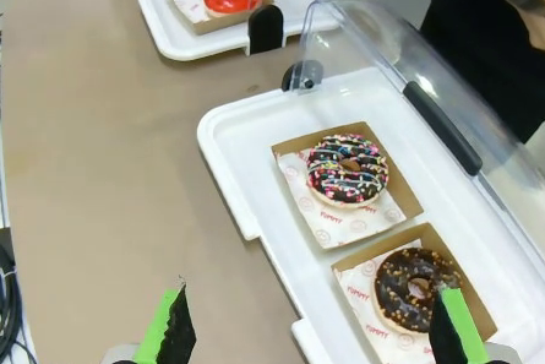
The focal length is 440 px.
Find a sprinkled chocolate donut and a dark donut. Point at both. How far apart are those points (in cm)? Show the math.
Sprinkled chocolate donut: at (345, 166), depth ≈ 49.6 cm
Dark donut: at (430, 271), depth ≈ 44.0 cm
Gap across the image ≈ 13.8 cm
Depth gap = 49.6 − 44.0 = 5.6 cm
Total distance = √(gap across the image² + depth gap²) = √(13.8² + 5.6²) = 14.9 cm
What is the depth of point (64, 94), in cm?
55.8
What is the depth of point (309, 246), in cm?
47.1
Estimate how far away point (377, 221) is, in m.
0.495
